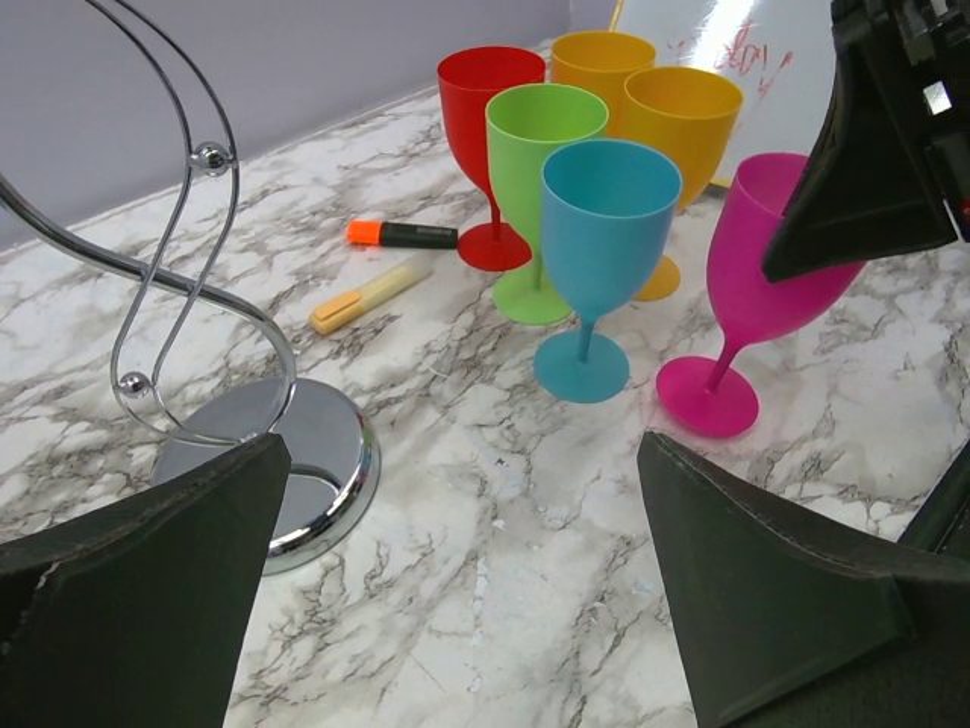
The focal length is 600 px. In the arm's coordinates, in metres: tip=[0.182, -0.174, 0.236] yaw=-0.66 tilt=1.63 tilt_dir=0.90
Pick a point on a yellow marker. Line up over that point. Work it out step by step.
Yellow marker: at (352, 304)
Where the gripper would land: (487, 697)
Gap right in the picture ≈ -0.112 m
Gap up in the picture ≈ 0.296 m
Picture right, in the arm's axes = (cos(yaw), sin(yaw)) = (cos(-0.66), sin(-0.66)) = (0.790, -0.613)
Picture up, in the arm's axes = (-sin(yaw), cos(yaw)) = (0.613, 0.790)
Move = gap right * picture right + gap up * picture up = -0.112 * (0.790, -0.613) + 0.296 * (0.613, 0.790) = (0.093, 0.302) m
New position = tip + move = (0.182, -0.174) + (0.093, 0.302) = (0.275, 0.128) m
Length of the move = sqrt(0.093^2 + 0.302^2) = 0.316 m
Lined up already (within 0.02 m)? 0.316 >= 0.02, so no
